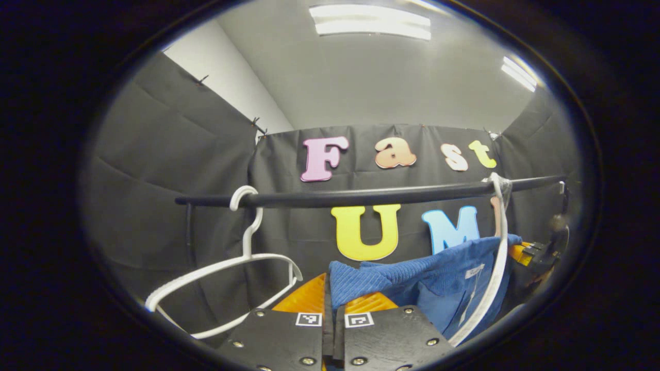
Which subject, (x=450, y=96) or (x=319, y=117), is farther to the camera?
(x=319, y=117)

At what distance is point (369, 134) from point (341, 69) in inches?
52.13

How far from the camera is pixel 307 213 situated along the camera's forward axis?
31.83 inches

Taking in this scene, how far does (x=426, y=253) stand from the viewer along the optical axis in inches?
23.86

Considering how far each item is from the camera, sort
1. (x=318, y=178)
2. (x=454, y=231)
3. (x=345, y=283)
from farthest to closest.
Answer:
1. (x=318, y=178)
2. (x=454, y=231)
3. (x=345, y=283)

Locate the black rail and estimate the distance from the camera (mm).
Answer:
[371,195], 154 mm

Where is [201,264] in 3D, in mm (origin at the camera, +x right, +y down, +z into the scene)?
(-598, 410, 510)

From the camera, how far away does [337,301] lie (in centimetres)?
7.8

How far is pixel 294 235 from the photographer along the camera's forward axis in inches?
30.03

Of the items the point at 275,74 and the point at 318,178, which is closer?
the point at 318,178

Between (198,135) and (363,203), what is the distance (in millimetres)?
923

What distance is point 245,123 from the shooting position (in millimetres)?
1011

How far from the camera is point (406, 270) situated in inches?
4.54

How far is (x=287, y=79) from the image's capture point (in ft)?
5.49

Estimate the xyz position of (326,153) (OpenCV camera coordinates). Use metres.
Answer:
(-0.020, -0.228, 0.967)

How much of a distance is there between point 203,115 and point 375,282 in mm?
1070

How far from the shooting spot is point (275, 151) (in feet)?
3.42

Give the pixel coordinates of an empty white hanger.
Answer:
(227, 278)

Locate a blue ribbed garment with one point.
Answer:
[412,281]

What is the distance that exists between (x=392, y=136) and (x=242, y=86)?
1.62 metres
